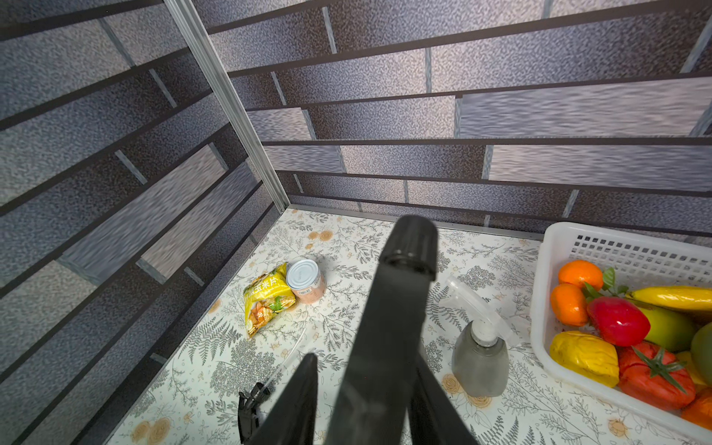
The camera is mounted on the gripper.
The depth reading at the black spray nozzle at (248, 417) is 16.8 inches.
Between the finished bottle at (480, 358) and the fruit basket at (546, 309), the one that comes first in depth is the finished bottle.
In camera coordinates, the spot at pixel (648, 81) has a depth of 14.6 inches.
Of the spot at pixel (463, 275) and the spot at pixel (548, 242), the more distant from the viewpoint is the spot at pixel (463, 275).
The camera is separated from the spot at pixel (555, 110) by 17.2 inches.
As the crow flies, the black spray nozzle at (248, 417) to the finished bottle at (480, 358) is 15.4 inches.
